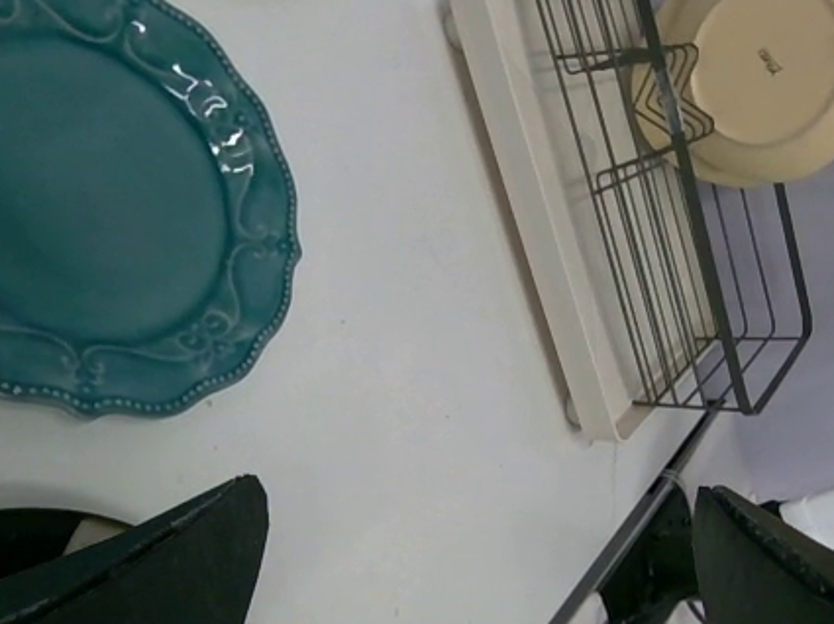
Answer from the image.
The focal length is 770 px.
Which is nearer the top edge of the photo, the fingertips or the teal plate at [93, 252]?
the teal plate at [93, 252]
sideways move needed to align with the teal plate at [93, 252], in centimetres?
left 18.1
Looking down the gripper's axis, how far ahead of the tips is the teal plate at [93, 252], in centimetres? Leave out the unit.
18.5
